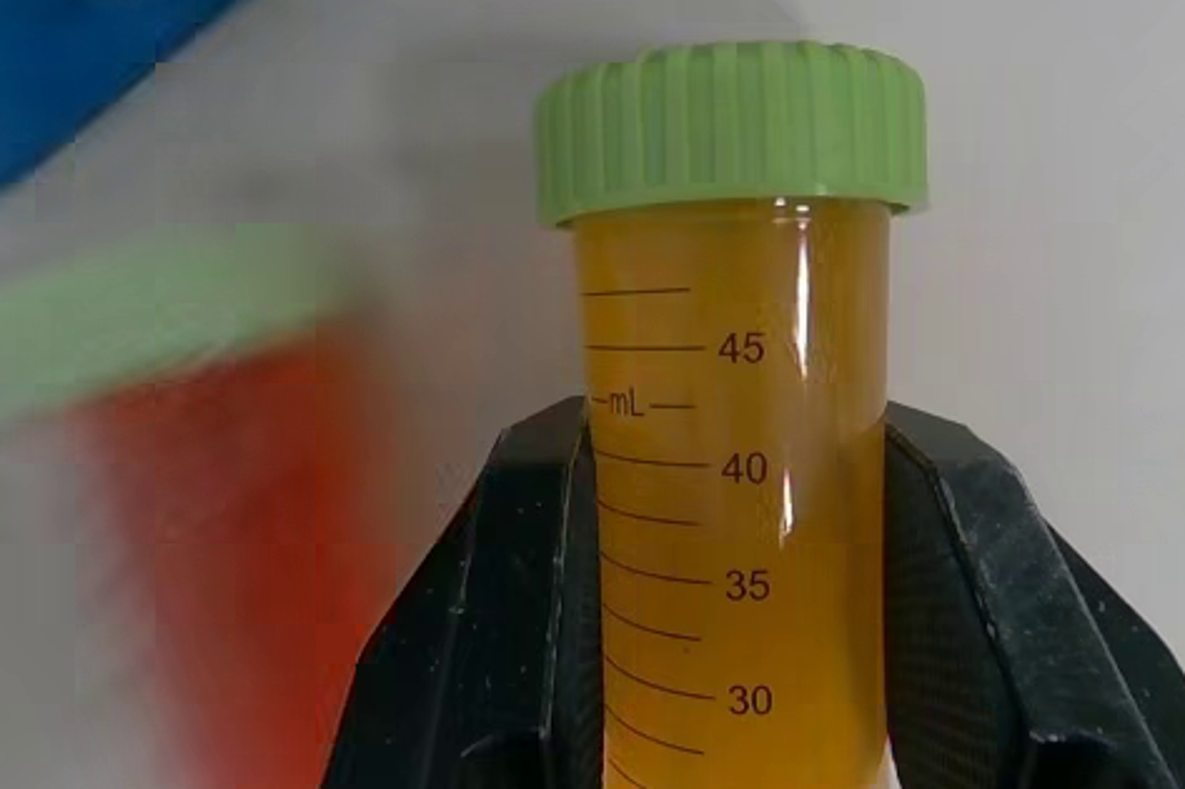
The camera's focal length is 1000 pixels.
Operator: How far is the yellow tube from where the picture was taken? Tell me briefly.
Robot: Somewhere near 3.1 inches.
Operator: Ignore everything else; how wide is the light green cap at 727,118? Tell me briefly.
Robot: Something like 0.5 inches.
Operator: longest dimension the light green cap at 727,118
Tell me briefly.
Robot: Best guess, 1.3 inches.
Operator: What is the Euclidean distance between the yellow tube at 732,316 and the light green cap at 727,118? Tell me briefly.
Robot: Straight line: 0.6 inches.
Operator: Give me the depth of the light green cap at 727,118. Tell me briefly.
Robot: Roughly 3.0 inches from the viewpoint.
